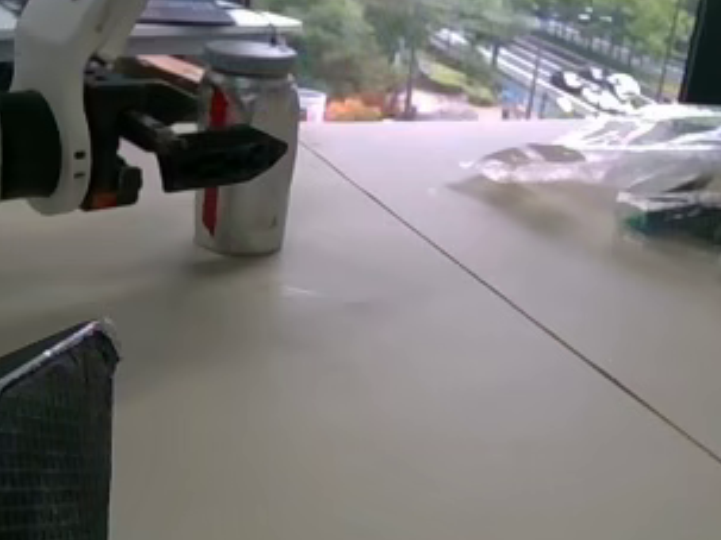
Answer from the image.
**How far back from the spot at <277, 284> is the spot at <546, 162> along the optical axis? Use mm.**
177 millimeters

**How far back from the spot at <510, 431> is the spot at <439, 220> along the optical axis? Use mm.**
222 millimeters

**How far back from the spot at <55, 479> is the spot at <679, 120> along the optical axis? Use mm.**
550 millimeters

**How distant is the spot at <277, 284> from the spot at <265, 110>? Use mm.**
88 millimeters

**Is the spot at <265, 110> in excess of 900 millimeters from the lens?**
No

